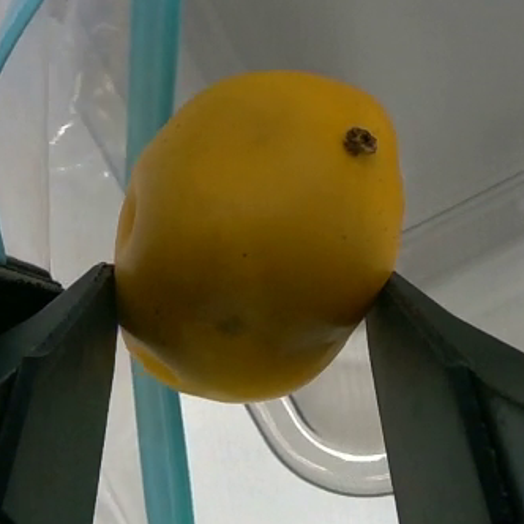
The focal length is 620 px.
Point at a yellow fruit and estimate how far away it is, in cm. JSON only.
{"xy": [256, 242], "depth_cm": 10.9}
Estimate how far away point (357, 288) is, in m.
0.116
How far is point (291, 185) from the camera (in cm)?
11.0
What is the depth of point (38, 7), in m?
0.303
